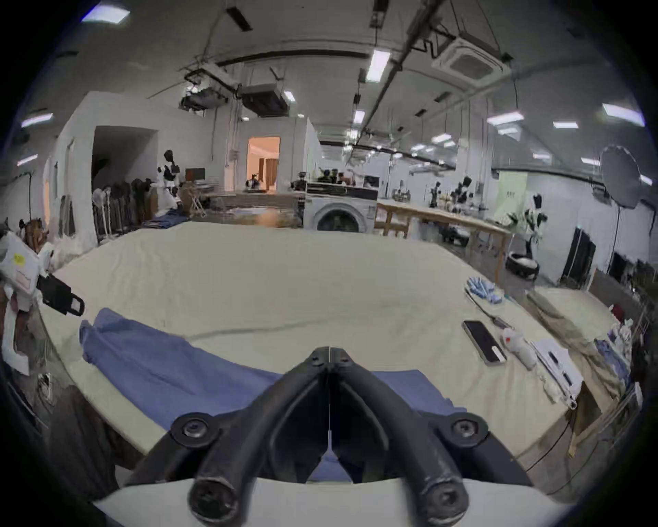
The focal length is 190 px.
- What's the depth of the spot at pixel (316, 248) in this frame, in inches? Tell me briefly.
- From where the picture was taken, the spot at pixel (316, 248) is about 32.1 inches away.
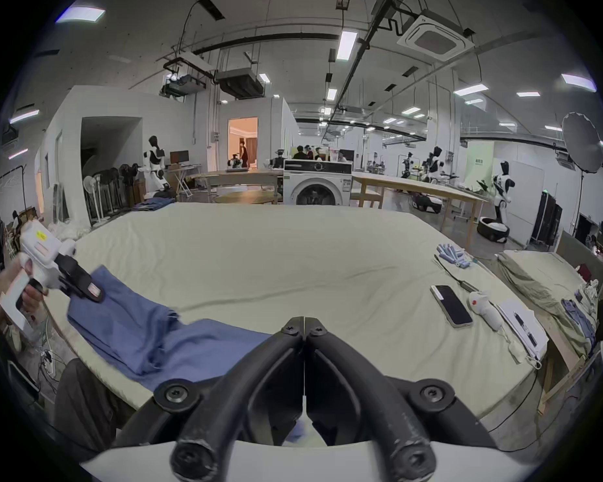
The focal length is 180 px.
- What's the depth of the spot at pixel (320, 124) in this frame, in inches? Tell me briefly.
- From where the picture was taken, the spot at pixel (320, 124) is about 265.5 inches away.
